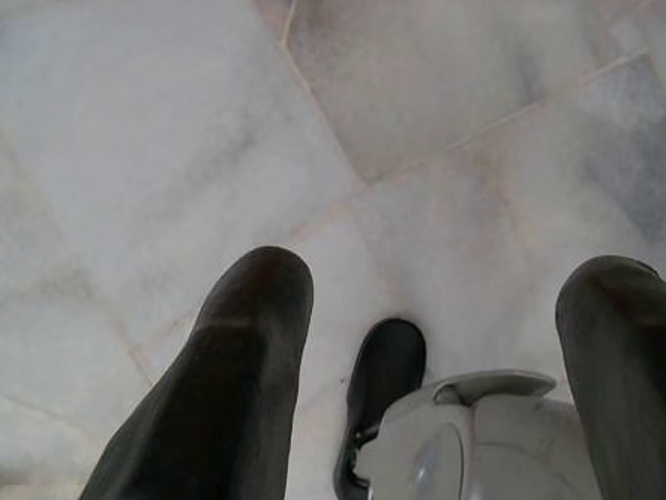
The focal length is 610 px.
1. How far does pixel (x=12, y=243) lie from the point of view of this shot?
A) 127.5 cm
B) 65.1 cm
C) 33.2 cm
B
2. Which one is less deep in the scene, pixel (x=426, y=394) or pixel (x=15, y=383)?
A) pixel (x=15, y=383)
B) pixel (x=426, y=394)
B
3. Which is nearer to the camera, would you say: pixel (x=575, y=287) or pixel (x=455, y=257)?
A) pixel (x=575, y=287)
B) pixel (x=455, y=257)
A
